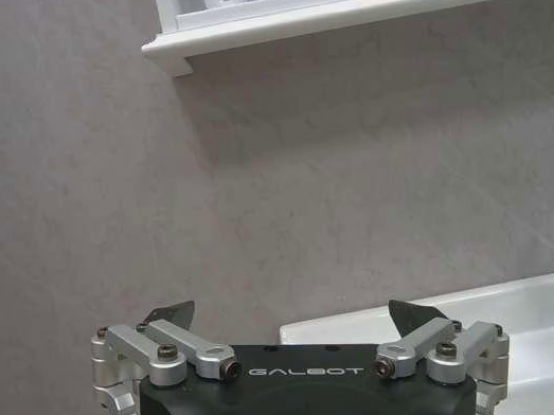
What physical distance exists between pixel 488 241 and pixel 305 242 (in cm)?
25.8

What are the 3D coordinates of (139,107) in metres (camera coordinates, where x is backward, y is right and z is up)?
(-0.544, -0.180, 0.131)

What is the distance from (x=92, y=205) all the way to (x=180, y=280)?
0.512ft

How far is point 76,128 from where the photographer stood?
0.545 metres

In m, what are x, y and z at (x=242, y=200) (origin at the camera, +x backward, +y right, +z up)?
(-0.565, -0.047, 0.009)

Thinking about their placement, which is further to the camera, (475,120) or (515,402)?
(475,120)

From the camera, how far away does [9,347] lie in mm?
584

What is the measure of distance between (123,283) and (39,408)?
233 mm

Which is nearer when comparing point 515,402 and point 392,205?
point 515,402

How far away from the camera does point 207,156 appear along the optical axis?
21.86 inches

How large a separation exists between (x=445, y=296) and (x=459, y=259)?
56 mm

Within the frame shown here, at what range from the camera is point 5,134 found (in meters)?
0.543

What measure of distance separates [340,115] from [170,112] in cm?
22.4

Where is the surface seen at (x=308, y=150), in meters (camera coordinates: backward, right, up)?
(-0.558, 0.043, 0.076)

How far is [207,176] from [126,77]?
16.3cm

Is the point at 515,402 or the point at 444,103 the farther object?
the point at 444,103

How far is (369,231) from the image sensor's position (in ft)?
1.894

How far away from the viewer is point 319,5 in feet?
1.424

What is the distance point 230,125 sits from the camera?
550mm

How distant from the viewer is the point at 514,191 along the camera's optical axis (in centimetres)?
57.6

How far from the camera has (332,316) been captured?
592 millimetres
